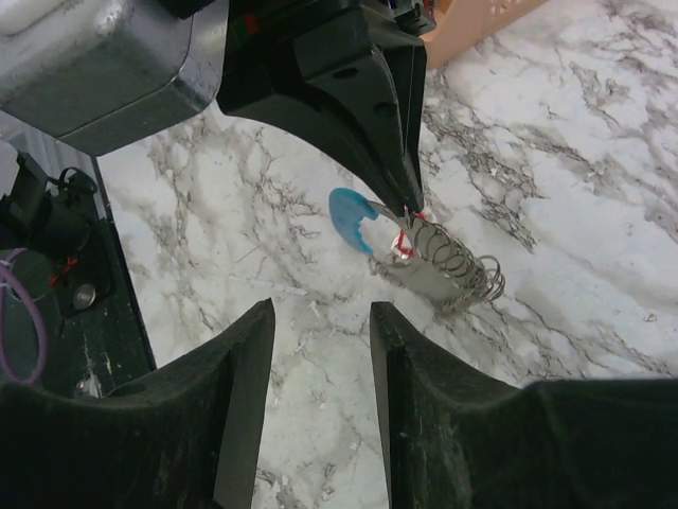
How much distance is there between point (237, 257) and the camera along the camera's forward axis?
45.5 cm

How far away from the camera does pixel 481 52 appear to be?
47.1cm

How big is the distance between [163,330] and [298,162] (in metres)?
0.236

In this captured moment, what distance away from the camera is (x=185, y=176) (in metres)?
0.518

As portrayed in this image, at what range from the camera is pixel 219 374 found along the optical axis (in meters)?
0.082

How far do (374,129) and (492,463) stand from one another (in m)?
0.137

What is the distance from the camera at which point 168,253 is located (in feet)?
1.579

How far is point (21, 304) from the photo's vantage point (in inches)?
19.98

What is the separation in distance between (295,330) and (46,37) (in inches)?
14.12

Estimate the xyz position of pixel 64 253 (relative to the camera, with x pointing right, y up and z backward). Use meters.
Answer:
(-0.329, 0.003, -0.491)

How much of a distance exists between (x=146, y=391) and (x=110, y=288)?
47.1cm

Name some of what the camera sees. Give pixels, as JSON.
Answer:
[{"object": "coils", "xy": [458, 271]}, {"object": "strap", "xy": [348, 218]}]

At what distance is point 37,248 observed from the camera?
0.464 metres

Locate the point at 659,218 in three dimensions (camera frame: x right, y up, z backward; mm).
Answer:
(278, 33, -360)

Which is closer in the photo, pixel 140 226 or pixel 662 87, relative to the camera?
pixel 662 87

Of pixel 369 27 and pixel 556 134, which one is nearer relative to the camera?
pixel 369 27

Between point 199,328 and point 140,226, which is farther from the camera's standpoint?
point 140,226

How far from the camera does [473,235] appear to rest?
397mm
